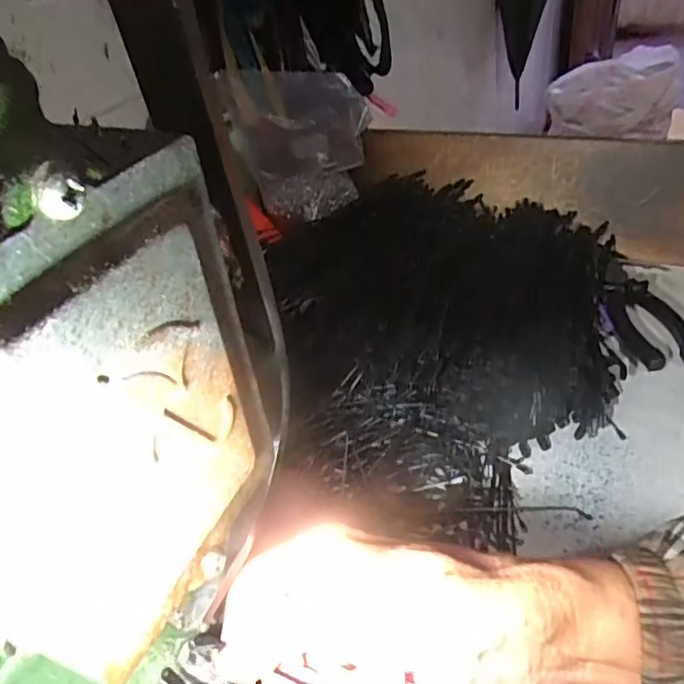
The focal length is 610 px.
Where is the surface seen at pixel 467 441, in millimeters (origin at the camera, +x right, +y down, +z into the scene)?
(83, 65, 399)

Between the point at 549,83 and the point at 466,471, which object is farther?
the point at 549,83

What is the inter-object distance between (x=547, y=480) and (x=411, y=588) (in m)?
0.18

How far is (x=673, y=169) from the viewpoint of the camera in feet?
1.76

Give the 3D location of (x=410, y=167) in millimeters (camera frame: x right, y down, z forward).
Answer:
(70, -180, 625)

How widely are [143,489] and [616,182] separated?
540 millimetres

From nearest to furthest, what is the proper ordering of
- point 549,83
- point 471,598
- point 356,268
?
point 471,598 → point 356,268 → point 549,83

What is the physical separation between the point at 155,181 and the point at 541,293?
443mm

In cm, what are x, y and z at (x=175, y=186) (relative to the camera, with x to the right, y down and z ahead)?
(-4.2, -3.9, 15.1)

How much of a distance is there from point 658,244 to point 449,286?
20.1cm

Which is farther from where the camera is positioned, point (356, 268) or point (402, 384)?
point (356, 268)

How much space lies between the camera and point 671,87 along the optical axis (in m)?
2.17

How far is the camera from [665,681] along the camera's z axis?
0.737 ft

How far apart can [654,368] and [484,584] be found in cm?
29.6

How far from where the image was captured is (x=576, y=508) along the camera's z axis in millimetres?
365

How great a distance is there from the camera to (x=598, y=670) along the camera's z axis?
23.2 cm

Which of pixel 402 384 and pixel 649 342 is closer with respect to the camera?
pixel 402 384

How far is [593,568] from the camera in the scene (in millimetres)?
239

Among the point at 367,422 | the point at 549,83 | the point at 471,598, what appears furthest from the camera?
the point at 549,83

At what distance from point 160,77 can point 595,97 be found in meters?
2.54

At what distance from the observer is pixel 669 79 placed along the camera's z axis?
7.190 ft

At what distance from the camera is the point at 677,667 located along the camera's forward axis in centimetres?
22.4

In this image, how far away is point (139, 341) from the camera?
142mm
